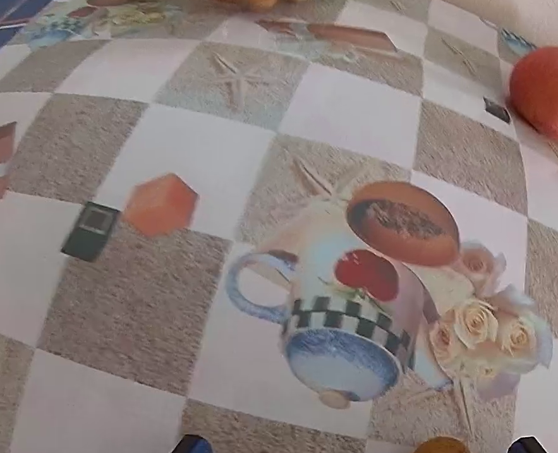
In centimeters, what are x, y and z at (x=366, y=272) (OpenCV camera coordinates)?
(3.5, 1.8, 15.3)

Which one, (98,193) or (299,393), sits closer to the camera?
(299,393)

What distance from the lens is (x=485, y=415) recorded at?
0.416ft

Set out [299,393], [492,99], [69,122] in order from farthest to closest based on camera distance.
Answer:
[492,99]
[69,122]
[299,393]

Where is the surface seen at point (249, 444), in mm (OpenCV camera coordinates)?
(-12, 73, 117)

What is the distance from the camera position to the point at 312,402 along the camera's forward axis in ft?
0.415

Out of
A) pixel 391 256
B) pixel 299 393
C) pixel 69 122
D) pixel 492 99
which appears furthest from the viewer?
pixel 492 99

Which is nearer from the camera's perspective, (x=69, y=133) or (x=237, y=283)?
(x=237, y=283)

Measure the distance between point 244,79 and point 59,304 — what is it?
0.141 m

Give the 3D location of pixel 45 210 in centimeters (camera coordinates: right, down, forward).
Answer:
(-10.7, -1.4, 15.6)

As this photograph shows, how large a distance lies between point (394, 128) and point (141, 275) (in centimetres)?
14.0

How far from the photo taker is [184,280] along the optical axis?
0.475 ft

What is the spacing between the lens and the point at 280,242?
0.156 meters

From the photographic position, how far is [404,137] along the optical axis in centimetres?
19.2

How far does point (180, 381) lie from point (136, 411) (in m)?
0.020

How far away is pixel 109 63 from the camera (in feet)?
0.677

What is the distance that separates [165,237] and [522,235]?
16.8 centimetres

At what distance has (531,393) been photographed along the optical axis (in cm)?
13.2

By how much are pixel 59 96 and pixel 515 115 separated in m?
0.287

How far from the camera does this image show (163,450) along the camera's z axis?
11.4 cm

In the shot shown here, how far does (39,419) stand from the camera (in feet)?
0.372

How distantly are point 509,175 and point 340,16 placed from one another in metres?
0.172
